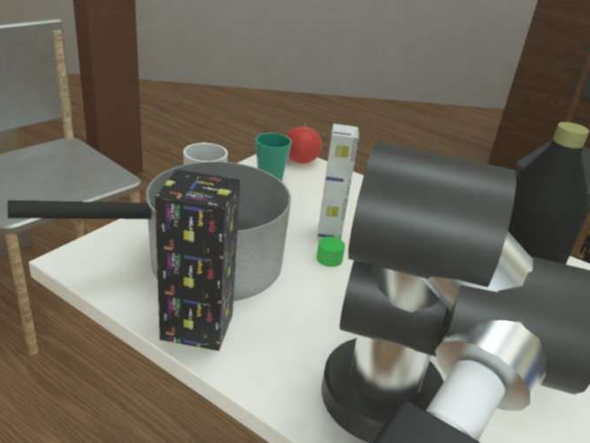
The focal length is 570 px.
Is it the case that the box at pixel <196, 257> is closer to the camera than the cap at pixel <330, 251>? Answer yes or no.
yes
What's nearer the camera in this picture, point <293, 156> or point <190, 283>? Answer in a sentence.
Point <190, 283> is closer.
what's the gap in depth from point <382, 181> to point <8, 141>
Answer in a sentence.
Depth difference is 148.3 cm.
